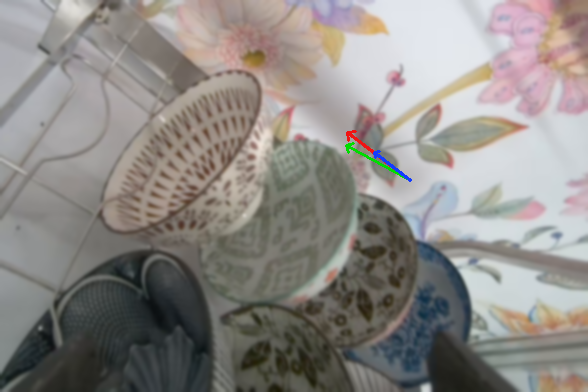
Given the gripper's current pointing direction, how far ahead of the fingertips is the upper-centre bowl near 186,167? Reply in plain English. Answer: It's 15.8 centimeters.
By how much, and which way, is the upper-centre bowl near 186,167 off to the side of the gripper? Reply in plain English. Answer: That's 5.1 centimeters left.
